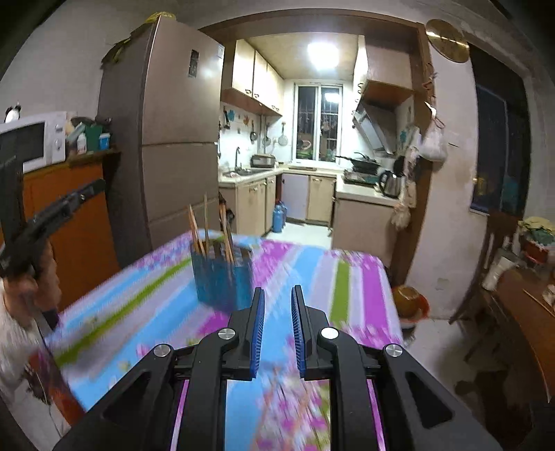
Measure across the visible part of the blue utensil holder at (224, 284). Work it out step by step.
Actual size ≈ 15.4 cm
Edges: (220, 241), (223, 312)
Size in the image = √((223 - 220)² + (312 - 241)²) = 71 px
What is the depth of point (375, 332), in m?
0.384
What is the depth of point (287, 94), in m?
2.925
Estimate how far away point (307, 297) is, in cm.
50.2
